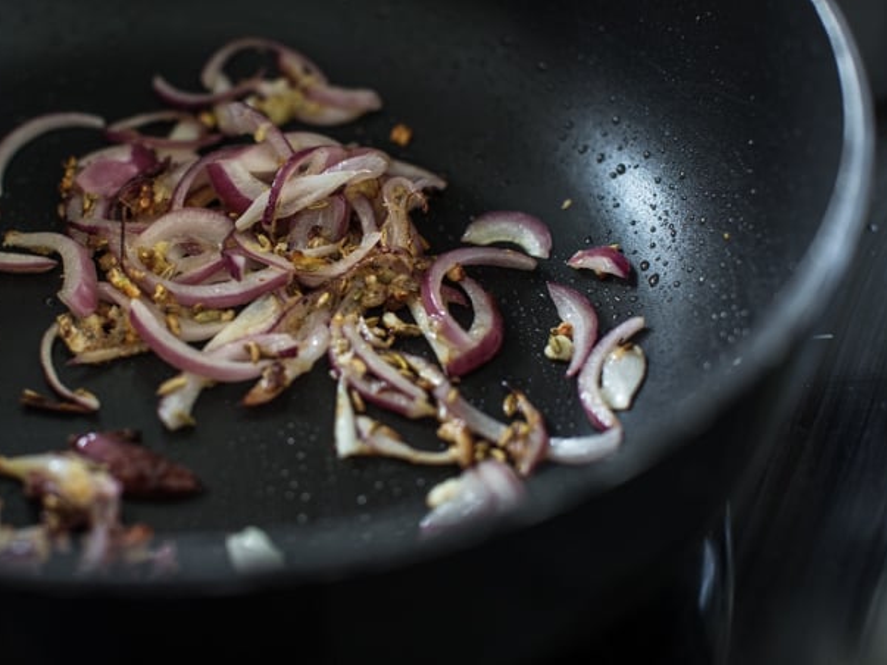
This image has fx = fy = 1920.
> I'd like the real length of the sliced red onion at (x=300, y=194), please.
Approximately 4 cm
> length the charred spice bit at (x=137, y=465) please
Approximately 3 cm
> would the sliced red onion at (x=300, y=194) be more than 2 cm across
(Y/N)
N
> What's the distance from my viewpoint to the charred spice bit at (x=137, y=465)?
Approximately 41 cm
